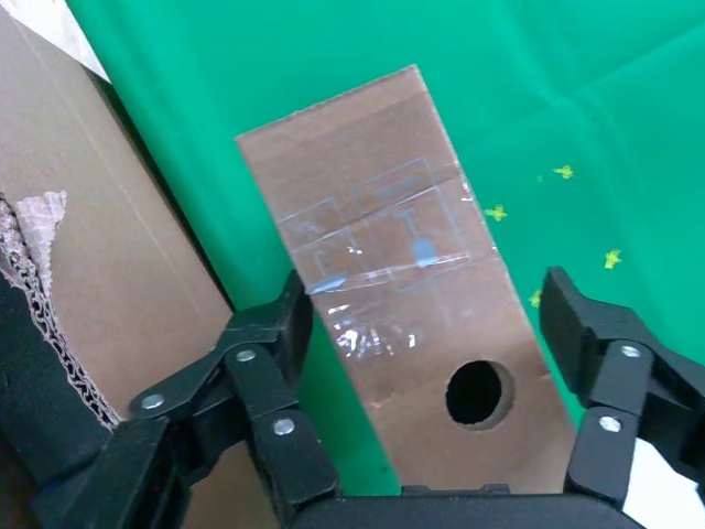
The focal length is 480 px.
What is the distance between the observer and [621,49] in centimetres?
35.2

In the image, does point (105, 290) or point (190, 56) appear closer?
point (105, 290)

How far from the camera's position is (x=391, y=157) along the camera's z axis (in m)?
0.141

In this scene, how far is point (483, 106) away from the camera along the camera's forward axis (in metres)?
0.352

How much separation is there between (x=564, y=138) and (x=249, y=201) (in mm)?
239

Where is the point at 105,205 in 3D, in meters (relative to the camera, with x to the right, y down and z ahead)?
(-0.119, -0.029, 0.244)

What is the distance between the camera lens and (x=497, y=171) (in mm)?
353

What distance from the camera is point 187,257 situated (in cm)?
31.8

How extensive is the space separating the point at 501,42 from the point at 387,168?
0.270 m

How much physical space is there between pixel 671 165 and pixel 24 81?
420mm

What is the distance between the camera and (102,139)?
293 mm

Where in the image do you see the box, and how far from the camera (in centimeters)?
(413,298), 14.2 centimeters

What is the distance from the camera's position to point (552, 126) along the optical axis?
35.2 centimetres

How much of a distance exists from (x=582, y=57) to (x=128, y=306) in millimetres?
352

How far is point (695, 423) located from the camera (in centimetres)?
9.7

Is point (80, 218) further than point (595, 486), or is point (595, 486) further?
point (80, 218)

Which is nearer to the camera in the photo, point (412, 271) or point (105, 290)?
point (412, 271)

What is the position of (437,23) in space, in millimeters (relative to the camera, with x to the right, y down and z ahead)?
(63, -177, 349)
